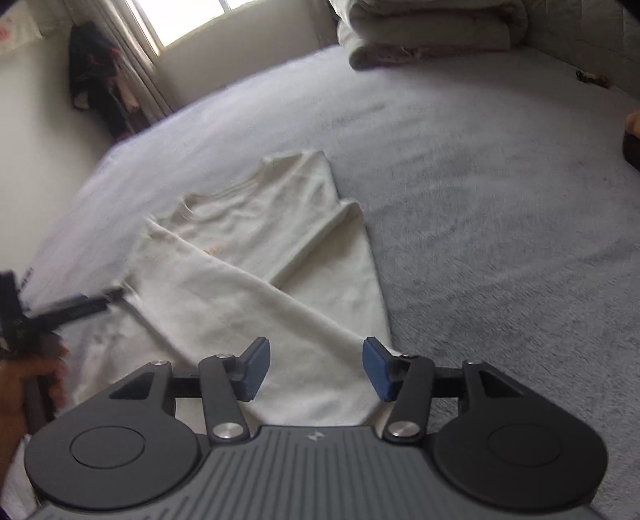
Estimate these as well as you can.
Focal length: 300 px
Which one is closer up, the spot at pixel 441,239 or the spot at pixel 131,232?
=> The spot at pixel 441,239
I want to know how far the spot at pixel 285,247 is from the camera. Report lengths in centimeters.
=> 27.2 cm
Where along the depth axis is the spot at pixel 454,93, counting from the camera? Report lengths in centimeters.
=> 39.7 cm
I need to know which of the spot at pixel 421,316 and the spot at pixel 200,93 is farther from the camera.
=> The spot at pixel 200,93
